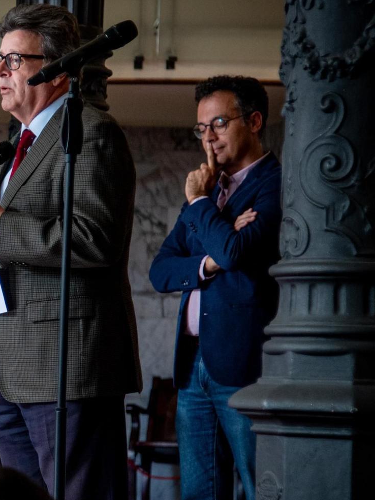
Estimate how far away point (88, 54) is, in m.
5.957
